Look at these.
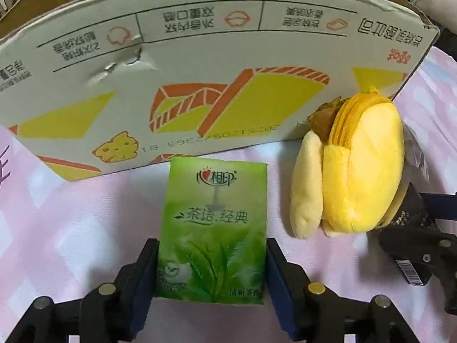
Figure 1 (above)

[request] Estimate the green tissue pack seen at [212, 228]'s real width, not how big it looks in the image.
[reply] I'd say 2.0in.
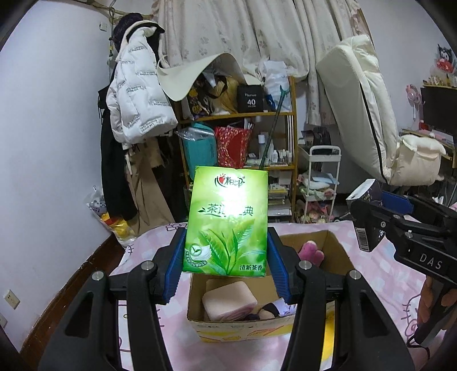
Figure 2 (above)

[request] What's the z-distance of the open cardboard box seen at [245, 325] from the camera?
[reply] Roughly 6.2in from the viewpoint.
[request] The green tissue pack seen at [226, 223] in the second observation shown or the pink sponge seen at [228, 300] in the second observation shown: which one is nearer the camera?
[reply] The closer one is the green tissue pack.
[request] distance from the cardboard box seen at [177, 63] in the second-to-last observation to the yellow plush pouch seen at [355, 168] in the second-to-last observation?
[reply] That's roughly 3.4in.
